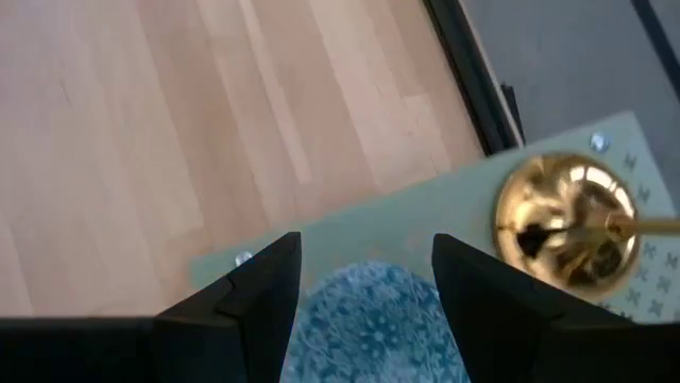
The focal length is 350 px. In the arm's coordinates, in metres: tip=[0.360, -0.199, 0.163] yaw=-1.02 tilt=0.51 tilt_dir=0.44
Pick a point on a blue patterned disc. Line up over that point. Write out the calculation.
Blue patterned disc: at (367, 314)
Where the gripper would land: (357, 246)
Offset right in the image: about -0.002 m
Offset up in the image: about -0.020 m
Image right, in the arm's axes = (cos(yaw), sin(yaw)) = (cos(-1.02), sin(-1.02)) = (0.523, -0.852)
Image up, in the arm's axes = (-sin(yaw), cos(yaw)) = (0.852, 0.523)
Move = offset right * image right + offset up * image up = -0.002 * (0.523, -0.852) + (-0.020) * (0.852, 0.523) = (-0.018, -0.009) m
Goal = tip + move = (0.360, -0.199) + (-0.018, -0.009) = (0.342, -0.208) m
Length of the move = sqrt((-0.018)^2 + (-0.009)^2) = 0.02012 m
Lined up already (within 0.02 m)? 0.02012 >= 0.02, so no
